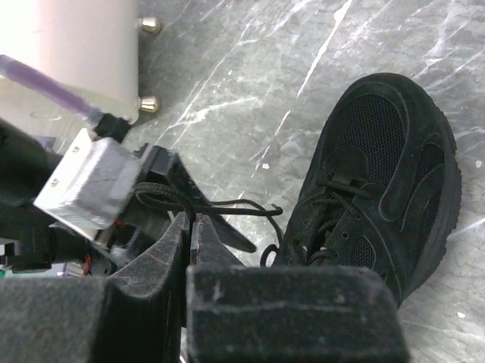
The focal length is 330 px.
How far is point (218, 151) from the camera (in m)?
0.40
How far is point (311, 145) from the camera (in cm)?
31.9
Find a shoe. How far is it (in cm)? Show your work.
Location: (382, 181)
Endpoints: (312, 159), (457, 219)
Size in the image = √((457 - 312)² + (219 - 159)²) = 157 px
Actual size ≈ 10.7 cm
Distance = focal length × actual size / size in the image = 330 × 10.7 / 157 = 22.5 cm
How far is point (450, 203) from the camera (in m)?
0.22
